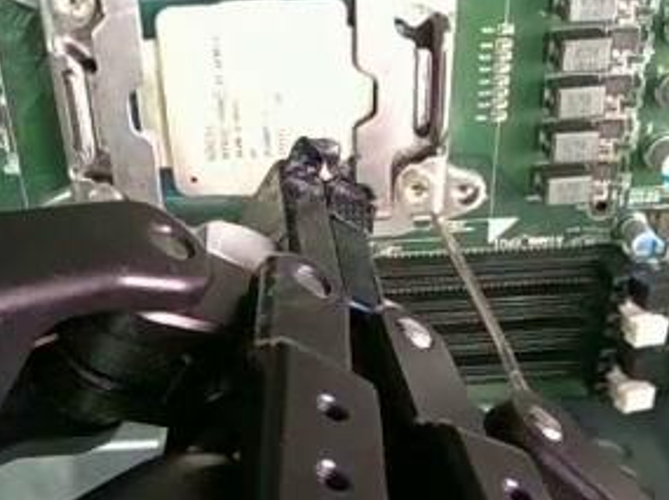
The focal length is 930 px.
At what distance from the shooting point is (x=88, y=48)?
7.45 inches

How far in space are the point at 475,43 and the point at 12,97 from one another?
0.327ft

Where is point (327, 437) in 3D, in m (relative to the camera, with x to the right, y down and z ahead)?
(-0.001, 0.018, 0.088)

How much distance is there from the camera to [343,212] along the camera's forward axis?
154 millimetres

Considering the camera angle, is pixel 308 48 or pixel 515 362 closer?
pixel 308 48

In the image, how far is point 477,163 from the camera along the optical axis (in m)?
0.214

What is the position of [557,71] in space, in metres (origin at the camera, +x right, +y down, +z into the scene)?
(0.046, -0.037, 0.199)

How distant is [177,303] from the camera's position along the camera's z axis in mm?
107

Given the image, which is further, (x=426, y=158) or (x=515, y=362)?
(x=515, y=362)

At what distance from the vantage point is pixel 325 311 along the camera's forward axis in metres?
0.118

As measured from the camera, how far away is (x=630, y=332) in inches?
8.69

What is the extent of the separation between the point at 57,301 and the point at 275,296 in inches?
1.18

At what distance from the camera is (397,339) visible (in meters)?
0.123

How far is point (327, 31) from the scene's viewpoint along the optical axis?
188 millimetres

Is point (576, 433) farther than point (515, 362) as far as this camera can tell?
No

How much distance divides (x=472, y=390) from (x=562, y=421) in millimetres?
122

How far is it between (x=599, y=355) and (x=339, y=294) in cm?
12.6

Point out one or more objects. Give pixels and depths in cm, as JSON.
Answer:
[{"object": "thin metal lever", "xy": [482, 313], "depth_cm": 22.9}, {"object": "cpu cover", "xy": [97, 66], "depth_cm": 19.1}]
